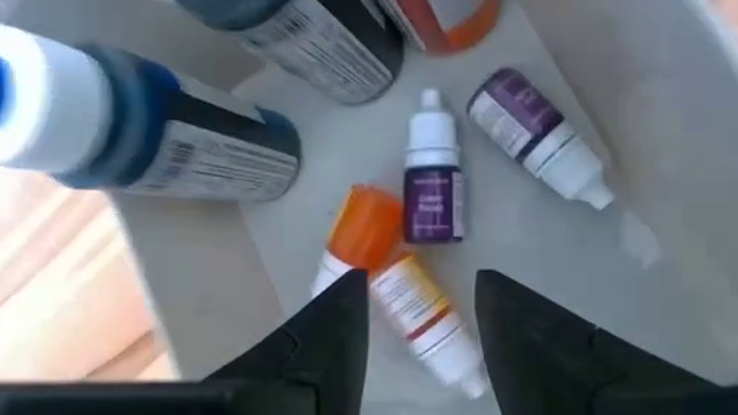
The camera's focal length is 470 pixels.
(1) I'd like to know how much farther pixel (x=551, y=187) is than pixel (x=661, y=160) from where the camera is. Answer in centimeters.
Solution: 3.2 cm.
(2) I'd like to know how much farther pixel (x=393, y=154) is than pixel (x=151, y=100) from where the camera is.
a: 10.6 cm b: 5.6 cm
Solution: b: 5.6 cm
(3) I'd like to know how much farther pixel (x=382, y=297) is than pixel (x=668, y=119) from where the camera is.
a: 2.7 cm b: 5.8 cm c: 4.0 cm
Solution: b: 5.8 cm
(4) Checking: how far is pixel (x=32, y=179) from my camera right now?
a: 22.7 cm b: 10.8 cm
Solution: a: 22.7 cm
